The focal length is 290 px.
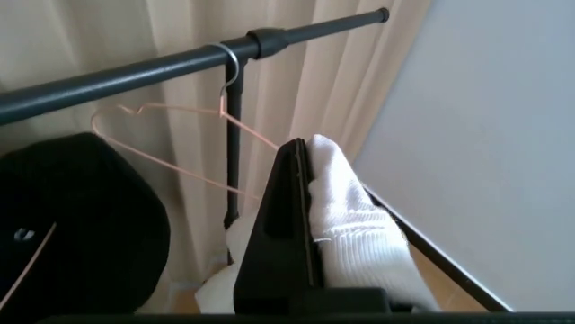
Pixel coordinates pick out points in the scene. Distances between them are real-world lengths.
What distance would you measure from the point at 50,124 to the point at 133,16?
0.230 meters

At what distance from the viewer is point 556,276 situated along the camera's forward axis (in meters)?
1.146

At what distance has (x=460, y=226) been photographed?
4.413 feet

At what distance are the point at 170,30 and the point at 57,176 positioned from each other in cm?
32.8

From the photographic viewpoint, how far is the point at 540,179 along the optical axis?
40.91 inches

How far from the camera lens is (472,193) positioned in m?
1.238

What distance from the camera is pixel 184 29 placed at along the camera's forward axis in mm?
583

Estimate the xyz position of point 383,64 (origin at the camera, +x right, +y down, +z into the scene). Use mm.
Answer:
(374, -377, 1130)

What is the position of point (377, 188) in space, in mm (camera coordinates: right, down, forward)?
(497, 141, 1592)

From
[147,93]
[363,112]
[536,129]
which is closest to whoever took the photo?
[147,93]

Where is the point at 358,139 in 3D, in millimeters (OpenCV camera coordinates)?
(364, -112, 1468)

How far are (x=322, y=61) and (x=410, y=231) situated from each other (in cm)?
108.8

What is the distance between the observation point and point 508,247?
123.1 cm

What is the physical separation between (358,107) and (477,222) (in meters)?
0.726

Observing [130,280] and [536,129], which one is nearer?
[130,280]

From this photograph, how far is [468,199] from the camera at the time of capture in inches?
49.61

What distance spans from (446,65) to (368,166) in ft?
2.063

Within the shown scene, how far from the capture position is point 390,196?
1.558 m

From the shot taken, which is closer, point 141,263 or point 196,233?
point 141,263

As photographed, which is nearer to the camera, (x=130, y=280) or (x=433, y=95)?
(x=130, y=280)

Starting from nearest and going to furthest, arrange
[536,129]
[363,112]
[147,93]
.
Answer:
[147,93] → [536,129] → [363,112]

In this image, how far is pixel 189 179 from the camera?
846 millimetres

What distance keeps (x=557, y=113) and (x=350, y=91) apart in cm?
65.8
